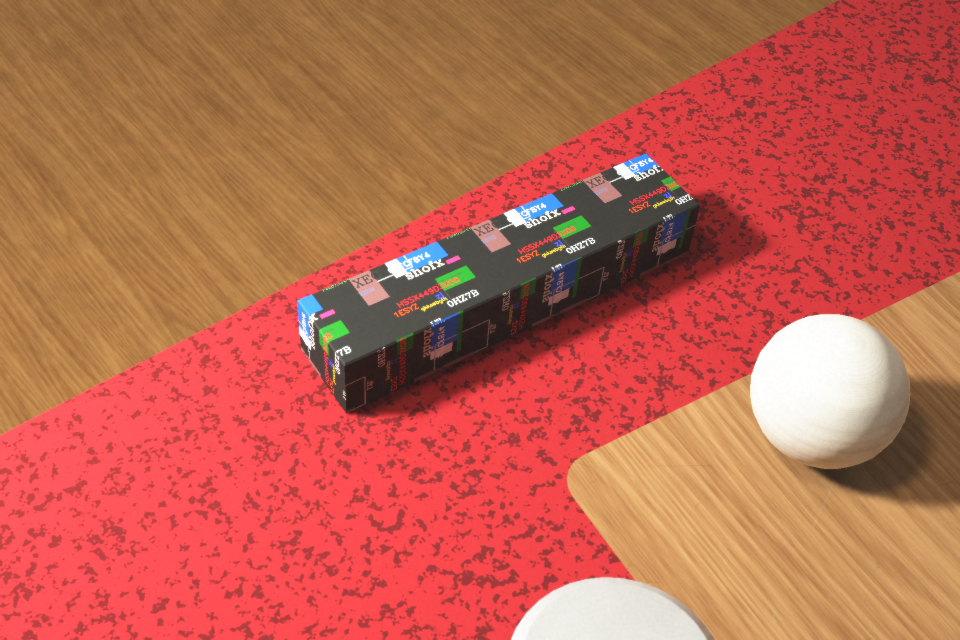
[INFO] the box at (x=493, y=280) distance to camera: 0.587 metres.
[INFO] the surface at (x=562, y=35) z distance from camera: 2.273 metres.
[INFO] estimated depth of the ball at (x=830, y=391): 0.526 metres.
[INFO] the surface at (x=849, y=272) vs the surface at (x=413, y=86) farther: The surface at (x=413, y=86).
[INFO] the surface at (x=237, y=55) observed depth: 2.187 metres.
